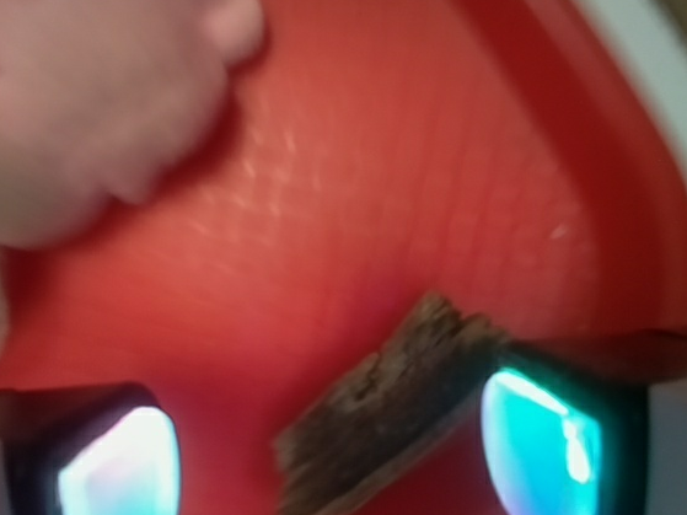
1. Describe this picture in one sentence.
A gripper with two glowing fingertips is over a red textured surface with a raised rim, where a rough brown piece that looks like wood or bark lies near a blurry, lumpy pinkish-beige shape.
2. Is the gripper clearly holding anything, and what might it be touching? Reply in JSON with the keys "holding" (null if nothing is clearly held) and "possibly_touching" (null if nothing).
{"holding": null, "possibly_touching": "rough brown piece that looks like wood or bark"}
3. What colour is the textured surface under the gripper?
Red
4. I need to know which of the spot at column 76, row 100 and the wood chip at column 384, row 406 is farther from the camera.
wood chip
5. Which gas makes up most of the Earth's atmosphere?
Nitrogen
